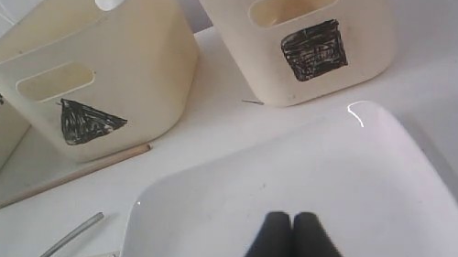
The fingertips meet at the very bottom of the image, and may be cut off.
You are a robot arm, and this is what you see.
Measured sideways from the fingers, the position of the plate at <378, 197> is 0.07m to the right.
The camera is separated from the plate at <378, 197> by 0.33m.
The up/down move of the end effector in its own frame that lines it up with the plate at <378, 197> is 0.09m down.
